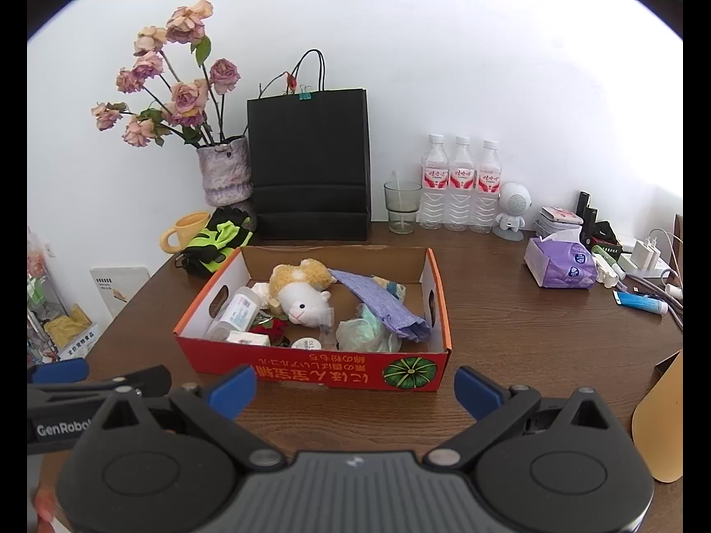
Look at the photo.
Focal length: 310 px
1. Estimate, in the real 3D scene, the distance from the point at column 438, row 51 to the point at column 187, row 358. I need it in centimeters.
74.6
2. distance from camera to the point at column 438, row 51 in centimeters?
48.8
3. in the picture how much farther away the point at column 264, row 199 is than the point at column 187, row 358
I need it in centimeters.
28.0
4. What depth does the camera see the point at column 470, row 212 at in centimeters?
66.7
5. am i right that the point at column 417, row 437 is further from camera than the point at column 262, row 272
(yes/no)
No
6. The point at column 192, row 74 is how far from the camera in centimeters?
53.8
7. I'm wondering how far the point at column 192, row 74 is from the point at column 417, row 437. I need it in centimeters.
89.7
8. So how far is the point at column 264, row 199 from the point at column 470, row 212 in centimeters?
47.6
